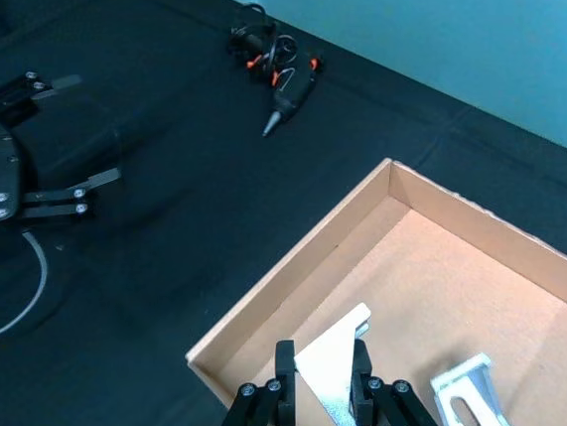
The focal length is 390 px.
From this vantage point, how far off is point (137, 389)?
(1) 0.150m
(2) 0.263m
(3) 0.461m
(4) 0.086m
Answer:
(2) 0.263m
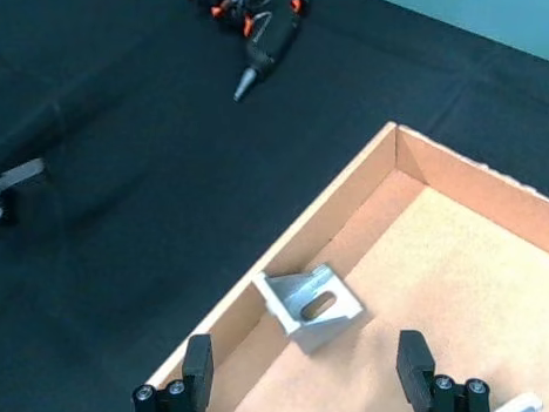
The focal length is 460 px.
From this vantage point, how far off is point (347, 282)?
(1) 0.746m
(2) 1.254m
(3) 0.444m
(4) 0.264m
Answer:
(4) 0.264m
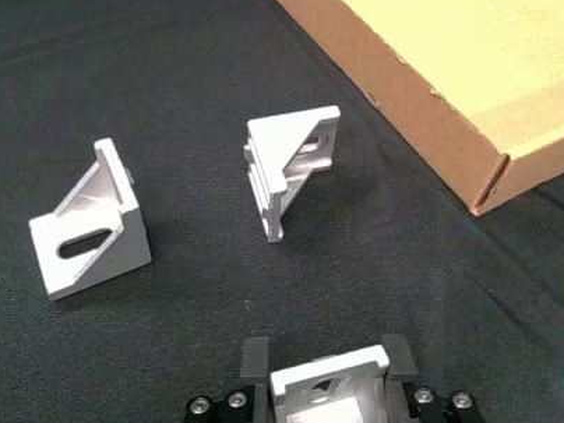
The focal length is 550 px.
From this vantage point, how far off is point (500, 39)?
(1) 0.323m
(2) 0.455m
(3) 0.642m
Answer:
(1) 0.323m
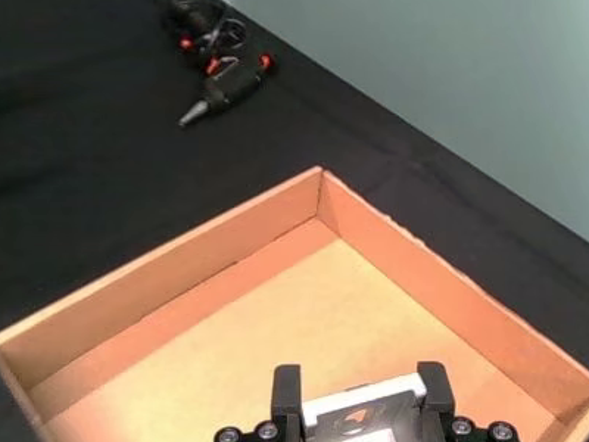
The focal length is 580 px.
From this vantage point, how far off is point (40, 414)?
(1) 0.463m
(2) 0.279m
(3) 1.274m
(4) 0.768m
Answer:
(2) 0.279m
